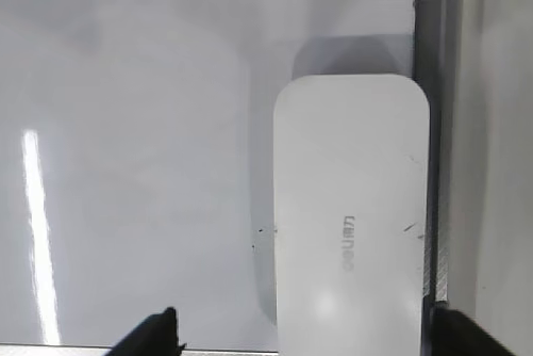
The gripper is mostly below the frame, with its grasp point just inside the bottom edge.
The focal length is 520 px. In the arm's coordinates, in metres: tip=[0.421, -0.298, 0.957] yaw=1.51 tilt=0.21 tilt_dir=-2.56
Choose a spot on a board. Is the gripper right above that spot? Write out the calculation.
Board: at (122, 160)
Spot straight below the gripper: (325, 238)
Gap right in the image ≈ -0.100 m
Gap up in the image ≈ 0.026 m
Image right, in the arm's axes = (cos(yaw), sin(yaw)) = (cos(1.51), sin(1.51)) = (0.061, 0.998)
Image up, in the arm's axes = (-sin(yaw), cos(yaw)) = (-0.998, 0.061)
Move = gap right × image right + gap up × image up = -0.100 × (0.061, 0.998) + 0.026 × (-0.998, 0.061) = (-0.032, -0.098) m
New position = tip + move = (0.421, -0.298) + (-0.032, -0.098) = (0.389, -0.396) m
Distance to move = √((-0.032)² + (-0.098)²) = 0.103 m
Lined up (within 0.02 m)? 0.103 ≥ 0.02, so no
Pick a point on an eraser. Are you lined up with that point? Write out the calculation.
Eraser: at (351, 229)
Spot straight below the gripper: (325, 238)
Gap right in the image ≈ 0.011 m
Gap up in the image ≈ 0.005 m
Image right, in the arm's axes = (cos(yaw), sin(yaw)) = (cos(1.51), sin(1.51)) = (0.061, 0.998)
Image up, in the arm's axes = (-sin(yaw), cos(yaw)) = (-0.998, 0.061)
Move = gap right × image right + gap up × image up = 0.011 × (0.061, 0.998) + 0.005 × (-0.998, 0.061) = (-0.004, 0.011) m
New position = tip + move = (0.421, -0.298) + (-0.004, 0.011) = (0.417, -0.287) m
Distance to move = √((-0.004)² + 0.011²) = 0.012 m
Lined up (within 0.02 m)? 0.012 < 0.02, so yes
